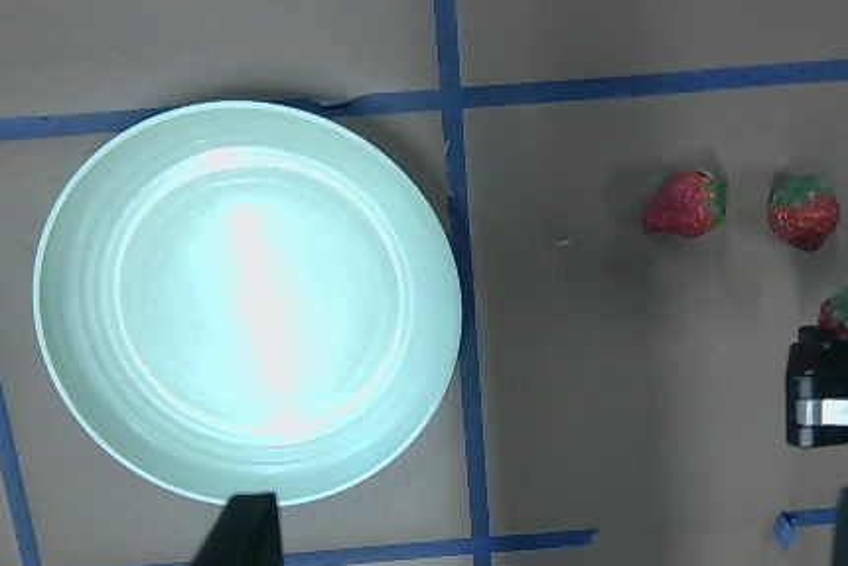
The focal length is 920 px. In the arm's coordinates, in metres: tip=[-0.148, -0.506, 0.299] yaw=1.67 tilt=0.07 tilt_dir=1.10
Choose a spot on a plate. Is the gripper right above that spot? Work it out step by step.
Plate: at (247, 286)
Spot straight below the gripper: (489, 226)
Gap right in the picture: about -0.117 m
Gap up in the picture: about -0.026 m
Picture right, in the arm's axes = (cos(yaw), sin(yaw)) = (cos(1.67), sin(1.67)) = (-0.099, 0.995)
Picture up, in the arm's axes = (-sin(yaw), cos(yaw)) = (-0.995, -0.099)
Move = gap right * picture right + gap up * picture up = -0.117 * (-0.099, 0.995) + (-0.026) * (-0.995, -0.099) = (0.037, -0.114) m
New position = tip + move = (-0.148, -0.506) + (0.037, -0.114) = (-0.111, -0.620) m
Distance to move = sqrt(0.037^2 + (-0.114)^2) = 0.120 m
Lined up (within 0.02 m)? 0.120 >= 0.02, so no
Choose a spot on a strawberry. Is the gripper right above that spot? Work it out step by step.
Strawberry: at (691, 208)
Spot straight below the gripper: (489, 226)
Gap right in the picture: about 0.093 m
Gap up in the picture: about 0.011 m
Picture right, in the arm's axes = (cos(yaw), sin(yaw)) = (cos(1.67), sin(1.67)) = (-0.099, 0.995)
Picture up, in the arm's axes = (-sin(yaw), cos(yaw)) = (-0.995, -0.099)
Move = gap right * picture right + gap up * picture up = 0.093 * (-0.099, 0.995) + 0.011 * (-0.995, -0.099) = (-0.020, 0.091) m
New position = tip + move = (-0.148, -0.506) + (-0.020, 0.091) = (-0.168, -0.415) m
Distance to move = sqrt((-0.020)^2 + 0.091^2) = 0.093 m
Lined up (within 0.02 m)? 0.093 >= 0.02, so no
